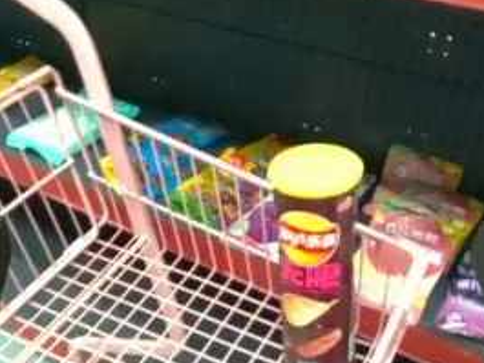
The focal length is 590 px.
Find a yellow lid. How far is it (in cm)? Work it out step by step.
Position in the image: (316, 168)
Edge pixels: (267, 171), (362, 171)
Size in the image = 362 - 267 = 95 px
Real size ≈ 6.7 cm
Distance = focal length × real size / size in the image = 590 × 6.7 / 95 = 41.6 cm
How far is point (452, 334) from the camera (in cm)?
67.9
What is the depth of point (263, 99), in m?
0.95
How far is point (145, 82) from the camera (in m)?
1.06
